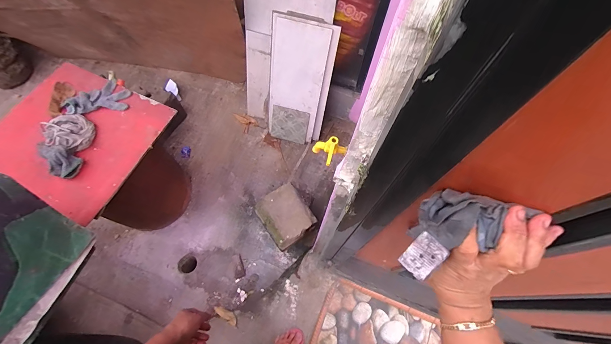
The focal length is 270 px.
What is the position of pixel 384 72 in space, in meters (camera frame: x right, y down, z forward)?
(0.072, -0.090, 0.250)

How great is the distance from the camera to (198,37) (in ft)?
4.517

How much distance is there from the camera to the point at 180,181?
107.4 centimetres

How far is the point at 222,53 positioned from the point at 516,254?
1562 millimetres

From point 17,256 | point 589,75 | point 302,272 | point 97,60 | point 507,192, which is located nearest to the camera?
point 589,75

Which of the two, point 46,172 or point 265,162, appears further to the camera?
point 265,162

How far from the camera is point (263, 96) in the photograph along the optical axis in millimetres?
1381

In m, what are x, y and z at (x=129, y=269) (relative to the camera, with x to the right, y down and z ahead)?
(-0.729, 0.402, 1.135)

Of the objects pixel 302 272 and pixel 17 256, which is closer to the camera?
pixel 17 256

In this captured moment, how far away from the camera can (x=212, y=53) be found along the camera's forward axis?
1.497 metres

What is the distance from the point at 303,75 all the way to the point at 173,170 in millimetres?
671

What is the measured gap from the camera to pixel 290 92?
1.284 m

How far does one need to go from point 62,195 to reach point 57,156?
0.100 meters

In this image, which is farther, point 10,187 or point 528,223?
point 10,187

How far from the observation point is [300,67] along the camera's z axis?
3.940 feet

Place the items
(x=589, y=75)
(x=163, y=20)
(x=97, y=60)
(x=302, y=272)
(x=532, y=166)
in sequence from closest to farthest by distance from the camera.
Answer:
(x=589, y=75) < (x=532, y=166) < (x=302, y=272) < (x=163, y=20) < (x=97, y=60)

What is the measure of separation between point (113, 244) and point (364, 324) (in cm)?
107.0

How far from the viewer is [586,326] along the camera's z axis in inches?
20.16

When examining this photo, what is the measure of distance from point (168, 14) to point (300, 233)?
44.10 inches

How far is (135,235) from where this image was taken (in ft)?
3.906

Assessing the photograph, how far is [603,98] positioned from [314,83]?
114.2cm

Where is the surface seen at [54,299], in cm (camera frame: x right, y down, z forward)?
(-50.1, 25.4, 54.8)

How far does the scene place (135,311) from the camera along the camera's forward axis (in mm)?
1064
